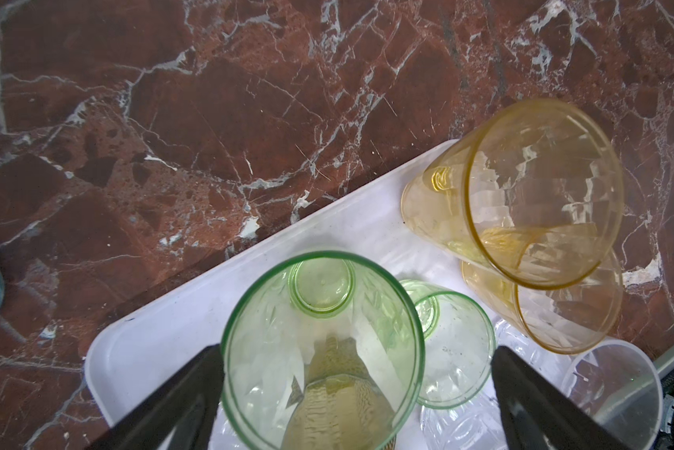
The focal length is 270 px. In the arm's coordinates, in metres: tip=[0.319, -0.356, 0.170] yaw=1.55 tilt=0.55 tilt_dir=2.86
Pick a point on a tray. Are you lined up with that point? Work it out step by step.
Tray: pixel (145, 346)
Where the gripper would land: (332, 279)
Offset right in the picture ≈ -0.156 m
Offset up in the picture ≈ -0.047 m
Picture right, in the arm's axes = (cos(yaw), sin(yaw)) = (cos(1.55), sin(1.55)) = (0.021, 1.000)
Picture up, in the arm's axes = (-sin(yaw), cos(yaw)) = (-1.000, 0.021)
Move = offset right × picture right + offset up × picture up = -0.156 × (0.021, 1.000) + (-0.047) × (-1.000, 0.021) = (0.044, -0.157) m
Goal = tip + move = (0.319, -0.356) + (0.044, -0.157) = (0.363, -0.513) m
Length of the move = √(0.044² + (-0.157)²) = 0.163 m
Lined up (within 0.02 m)? 0.163 ≥ 0.02, so no
